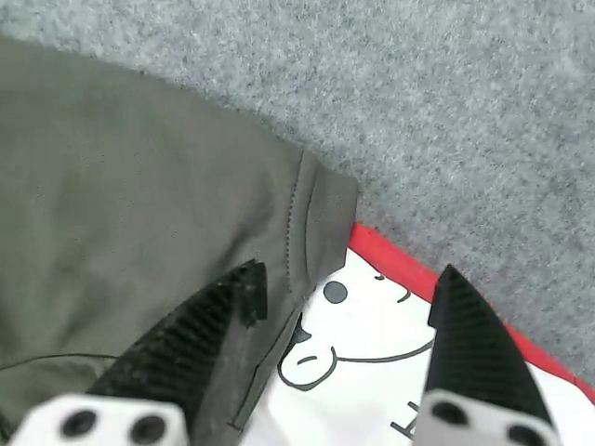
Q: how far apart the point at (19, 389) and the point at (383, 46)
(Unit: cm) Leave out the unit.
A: 22.4
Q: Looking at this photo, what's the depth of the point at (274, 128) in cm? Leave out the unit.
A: 19.2
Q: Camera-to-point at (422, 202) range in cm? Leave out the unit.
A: 20.7
